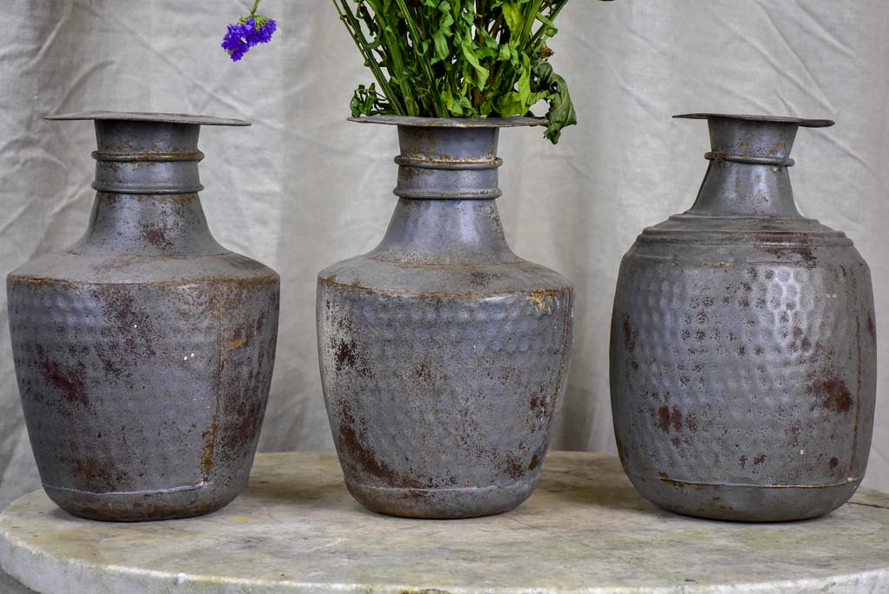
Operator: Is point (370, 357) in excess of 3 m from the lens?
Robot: No.
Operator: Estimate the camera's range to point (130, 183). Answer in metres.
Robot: 1.631 m.
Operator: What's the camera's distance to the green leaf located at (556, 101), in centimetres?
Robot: 168.7 cm.
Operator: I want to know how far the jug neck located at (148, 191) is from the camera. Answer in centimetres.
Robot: 163.4 cm.
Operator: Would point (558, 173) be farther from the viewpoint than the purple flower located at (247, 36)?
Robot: Yes.
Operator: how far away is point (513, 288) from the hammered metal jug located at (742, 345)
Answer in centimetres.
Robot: 19.9 cm.
